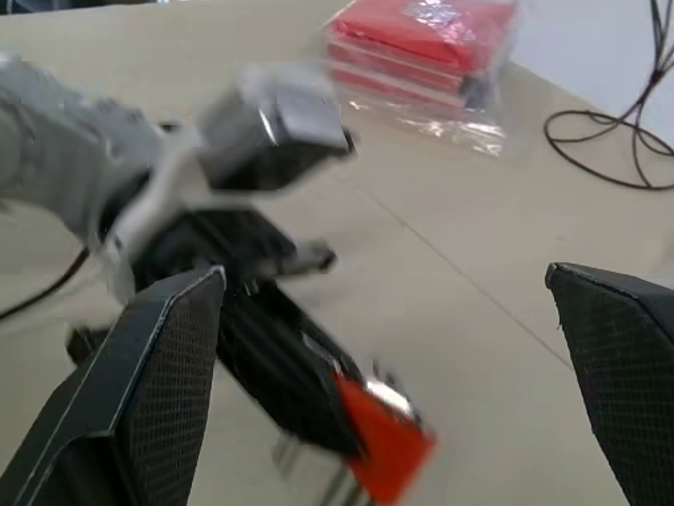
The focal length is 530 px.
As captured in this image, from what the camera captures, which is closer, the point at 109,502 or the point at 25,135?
the point at 109,502

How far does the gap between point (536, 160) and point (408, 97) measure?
0.510 ft

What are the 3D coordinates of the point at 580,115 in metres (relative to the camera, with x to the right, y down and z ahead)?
(0.305, -0.174, 0.673)

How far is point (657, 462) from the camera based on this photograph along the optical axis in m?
0.072

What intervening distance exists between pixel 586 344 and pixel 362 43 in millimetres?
588

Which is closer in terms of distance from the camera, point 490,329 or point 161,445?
point 161,445

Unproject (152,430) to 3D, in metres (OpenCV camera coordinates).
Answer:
(-0.023, 0.023, 0.066)

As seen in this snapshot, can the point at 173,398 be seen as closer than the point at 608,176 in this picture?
Yes

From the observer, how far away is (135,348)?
6.7cm

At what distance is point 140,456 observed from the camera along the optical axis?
6.2 cm

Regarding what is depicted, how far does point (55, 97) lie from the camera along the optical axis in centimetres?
22.5

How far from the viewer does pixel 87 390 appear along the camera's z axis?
0.061 metres

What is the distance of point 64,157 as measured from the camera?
21.9 centimetres

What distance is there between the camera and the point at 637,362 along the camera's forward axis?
0.076m

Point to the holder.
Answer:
(385, 448)

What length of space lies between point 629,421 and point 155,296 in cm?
7.3

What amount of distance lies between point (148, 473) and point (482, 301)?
36.1 centimetres

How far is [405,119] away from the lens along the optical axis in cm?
57.0
